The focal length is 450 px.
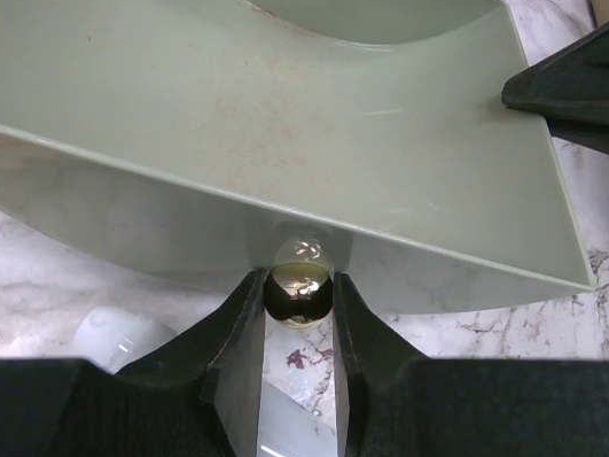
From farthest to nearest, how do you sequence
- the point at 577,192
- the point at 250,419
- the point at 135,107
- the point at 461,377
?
the point at 577,192 → the point at 135,107 → the point at 250,419 → the point at 461,377

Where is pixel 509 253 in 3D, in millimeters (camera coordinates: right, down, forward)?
(87, 10, 187)

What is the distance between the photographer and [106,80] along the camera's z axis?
0.19 metres

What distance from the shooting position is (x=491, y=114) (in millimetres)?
216

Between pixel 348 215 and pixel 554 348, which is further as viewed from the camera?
pixel 554 348

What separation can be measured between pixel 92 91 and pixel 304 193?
0.10 m

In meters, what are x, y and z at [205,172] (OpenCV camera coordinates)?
(-0.043, -0.024, 0.196)

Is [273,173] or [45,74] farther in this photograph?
[273,173]

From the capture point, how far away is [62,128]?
167mm

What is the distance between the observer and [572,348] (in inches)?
12.08

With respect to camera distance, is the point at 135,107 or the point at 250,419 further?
the point at 135,107

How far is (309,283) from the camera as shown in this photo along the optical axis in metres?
0.14

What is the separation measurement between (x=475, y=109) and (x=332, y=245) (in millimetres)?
138

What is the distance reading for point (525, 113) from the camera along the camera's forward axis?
0.673 feet

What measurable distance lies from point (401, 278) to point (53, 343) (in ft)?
0.42

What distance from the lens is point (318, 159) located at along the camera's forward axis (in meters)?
0.23

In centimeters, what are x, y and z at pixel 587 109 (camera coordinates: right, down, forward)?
(12.2, -5.1, 18.8)

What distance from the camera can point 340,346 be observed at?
0.10m

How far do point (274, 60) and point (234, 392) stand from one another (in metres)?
0.19

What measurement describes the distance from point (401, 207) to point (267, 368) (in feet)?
0.33

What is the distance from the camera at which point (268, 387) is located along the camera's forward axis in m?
0.19

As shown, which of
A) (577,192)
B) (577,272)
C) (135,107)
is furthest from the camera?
(577,192)
